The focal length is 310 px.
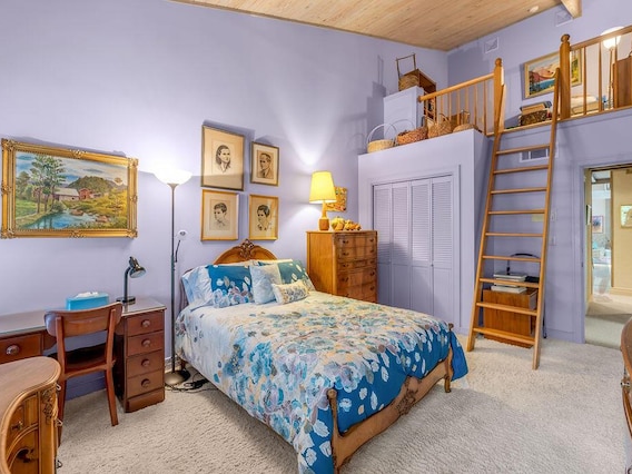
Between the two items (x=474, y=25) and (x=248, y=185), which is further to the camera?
(x=474, y=25)

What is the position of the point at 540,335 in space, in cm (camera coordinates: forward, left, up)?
(310, -217, -96)

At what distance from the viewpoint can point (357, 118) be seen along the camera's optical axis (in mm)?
4863

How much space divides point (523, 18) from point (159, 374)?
7.31m

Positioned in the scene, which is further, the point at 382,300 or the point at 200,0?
the point at 382,300

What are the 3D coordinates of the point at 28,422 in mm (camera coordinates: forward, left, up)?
(1059, 993, -638)

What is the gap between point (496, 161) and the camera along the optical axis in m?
4.15

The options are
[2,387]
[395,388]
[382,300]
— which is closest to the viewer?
[2,387]

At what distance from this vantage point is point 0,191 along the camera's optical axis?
2185mm

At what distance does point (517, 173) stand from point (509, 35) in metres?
3.37

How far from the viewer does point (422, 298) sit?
169 inches

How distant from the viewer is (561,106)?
3814 millimetres

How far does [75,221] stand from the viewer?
97.3 inches

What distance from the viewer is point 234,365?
2163 millimetres

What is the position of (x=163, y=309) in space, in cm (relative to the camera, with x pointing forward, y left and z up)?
(238, 118, -56)

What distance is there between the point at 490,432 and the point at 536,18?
6588 millimetres

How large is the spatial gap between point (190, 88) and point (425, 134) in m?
3.01

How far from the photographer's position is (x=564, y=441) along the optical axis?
77.8 inches

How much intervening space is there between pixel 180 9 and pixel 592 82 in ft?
20.3

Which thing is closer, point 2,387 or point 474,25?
point 2,387

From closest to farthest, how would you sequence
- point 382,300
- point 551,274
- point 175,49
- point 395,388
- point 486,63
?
point 395,388
point 175,49
point 551,274
point 382,300
point 486,63

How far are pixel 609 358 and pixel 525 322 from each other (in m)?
0.73

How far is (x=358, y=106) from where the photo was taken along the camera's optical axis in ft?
16.0
